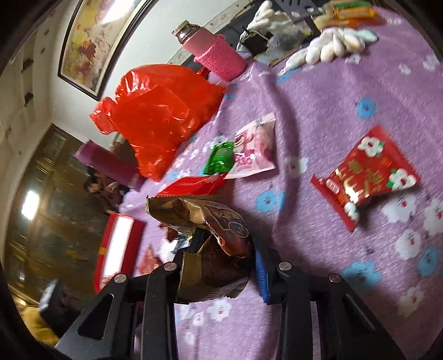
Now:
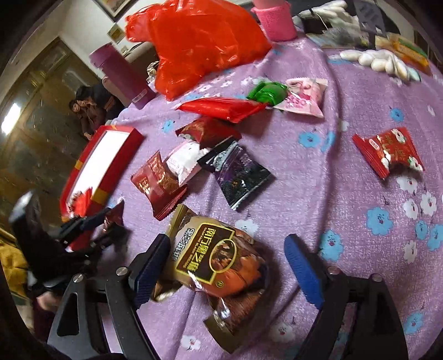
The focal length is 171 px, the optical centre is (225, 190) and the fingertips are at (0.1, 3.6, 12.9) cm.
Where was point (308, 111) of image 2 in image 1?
[257, 168]
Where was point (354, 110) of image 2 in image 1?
[312, 136]
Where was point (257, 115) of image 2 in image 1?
[220, 187]
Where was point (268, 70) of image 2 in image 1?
[223, 124]
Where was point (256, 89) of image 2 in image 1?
[210, 159]
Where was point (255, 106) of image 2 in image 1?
[211, 183]
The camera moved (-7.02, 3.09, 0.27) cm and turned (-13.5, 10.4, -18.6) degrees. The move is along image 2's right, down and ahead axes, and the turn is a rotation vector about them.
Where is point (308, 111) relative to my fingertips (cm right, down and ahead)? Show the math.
Same point in image 1: (257, 168)
Lens distortion: too large to triangulate
Estimated depth ≈ 14.2 cm
Right of the camera ≈ 8.2 cm
Down from the camera ≈ -7.9 cm
Offset = (right, down, depth) - fingertips = (8.2, -7.9, 14.2) - (0.1, 3.6, 12.9) = (8.1, -11.5, 1.3) cm
Would closing now pinch that exact spot? no
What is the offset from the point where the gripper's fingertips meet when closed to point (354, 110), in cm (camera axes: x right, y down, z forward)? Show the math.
Same point in image 1: (312, 136)
Lens distortion: too large to triangulate
Estimated depth ≈ 13.2 cm
Right of the camera ≈ 14.1 cm
Down from the camera ≈ -8.7 cm
Offset = (right, down, depth) - fingertips = (14.1, -8.7, 13.2) - (0.1, 3.6, 12.9) = (14.0, -12.3, 0.3) cm
Would closing now pinch that exact spot? no
